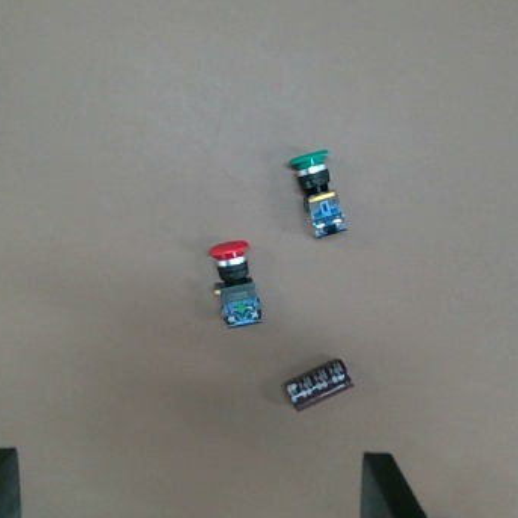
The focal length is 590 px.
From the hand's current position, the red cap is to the right.
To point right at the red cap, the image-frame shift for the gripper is up.
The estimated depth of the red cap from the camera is 549 mm.
